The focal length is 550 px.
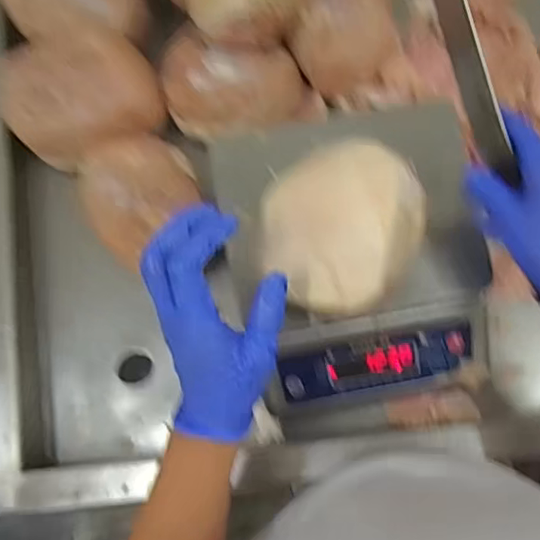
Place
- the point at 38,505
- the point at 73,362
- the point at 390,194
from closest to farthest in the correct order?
the point at 390,194 → the point at 38,505 → the point at 73,362

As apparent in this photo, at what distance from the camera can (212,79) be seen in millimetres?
600

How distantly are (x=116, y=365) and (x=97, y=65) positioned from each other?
29.0 centimetres

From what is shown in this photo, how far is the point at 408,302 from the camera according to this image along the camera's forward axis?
0.48m

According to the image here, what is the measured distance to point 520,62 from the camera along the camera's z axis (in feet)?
2.01

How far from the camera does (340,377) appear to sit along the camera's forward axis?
1.699 feet

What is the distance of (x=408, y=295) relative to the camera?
0.48 meters

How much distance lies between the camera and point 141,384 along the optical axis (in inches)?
24.18

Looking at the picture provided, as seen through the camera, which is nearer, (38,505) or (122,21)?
(38,505)

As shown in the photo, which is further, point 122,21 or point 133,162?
point 122,21

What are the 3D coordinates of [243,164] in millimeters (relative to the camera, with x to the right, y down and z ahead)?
(-16, -90, 540)

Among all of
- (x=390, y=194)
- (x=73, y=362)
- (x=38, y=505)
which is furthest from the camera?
(x=73, y=362)

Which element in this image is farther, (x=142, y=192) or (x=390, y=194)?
(x=142, y=192)

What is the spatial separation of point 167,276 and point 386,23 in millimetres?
412

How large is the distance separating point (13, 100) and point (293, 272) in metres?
0.34

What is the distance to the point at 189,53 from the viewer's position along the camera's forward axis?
61.1 cm

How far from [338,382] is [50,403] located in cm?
29.3

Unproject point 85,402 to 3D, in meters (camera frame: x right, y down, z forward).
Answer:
(-0.180, 0.142, 0.610)

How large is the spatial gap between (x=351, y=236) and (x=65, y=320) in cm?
35.8

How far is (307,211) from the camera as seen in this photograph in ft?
1.35

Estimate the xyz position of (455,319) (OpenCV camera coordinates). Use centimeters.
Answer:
(17.3, 4.7, 49.0)

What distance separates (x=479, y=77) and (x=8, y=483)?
0.53 meters

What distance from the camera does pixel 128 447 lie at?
0.60m
